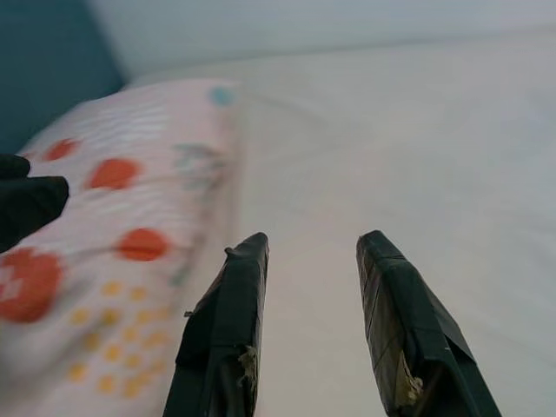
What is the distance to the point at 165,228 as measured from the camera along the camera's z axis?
15.32 inches

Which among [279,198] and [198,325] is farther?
[279,198]

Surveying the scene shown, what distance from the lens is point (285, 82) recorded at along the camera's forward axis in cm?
77.6

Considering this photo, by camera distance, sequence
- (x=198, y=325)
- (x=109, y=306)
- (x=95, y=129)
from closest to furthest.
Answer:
(x=198, y=325) < (x=109, y=306) < (x=95, y=129)

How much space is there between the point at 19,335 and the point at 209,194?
10.10 inches

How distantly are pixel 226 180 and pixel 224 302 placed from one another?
1.497 ft

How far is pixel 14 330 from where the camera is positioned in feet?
0.955

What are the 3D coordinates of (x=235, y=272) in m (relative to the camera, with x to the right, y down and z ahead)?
(-0.009, 0.015, 0.076)

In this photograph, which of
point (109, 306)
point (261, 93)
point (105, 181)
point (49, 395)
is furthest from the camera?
point (261, 93)

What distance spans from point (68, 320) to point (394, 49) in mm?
832

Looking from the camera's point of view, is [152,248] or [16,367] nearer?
[16,367]

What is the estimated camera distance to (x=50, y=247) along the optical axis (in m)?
0.330

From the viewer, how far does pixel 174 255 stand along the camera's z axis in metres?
0.388

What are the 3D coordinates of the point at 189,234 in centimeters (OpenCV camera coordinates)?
(-10.7, 3.6, 42.1)

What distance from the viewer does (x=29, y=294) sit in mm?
310

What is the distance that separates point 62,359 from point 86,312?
0.128ft

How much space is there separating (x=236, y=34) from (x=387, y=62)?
0.362 m

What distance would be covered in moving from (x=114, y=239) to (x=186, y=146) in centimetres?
16.4

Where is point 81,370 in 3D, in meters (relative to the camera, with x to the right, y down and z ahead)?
(-0.158, 0.132, 0.279)

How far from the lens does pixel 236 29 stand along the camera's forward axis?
0.834 m

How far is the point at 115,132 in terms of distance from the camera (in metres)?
0.454

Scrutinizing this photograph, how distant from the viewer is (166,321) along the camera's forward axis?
366 millimetres

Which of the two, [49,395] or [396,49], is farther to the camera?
[396,49]
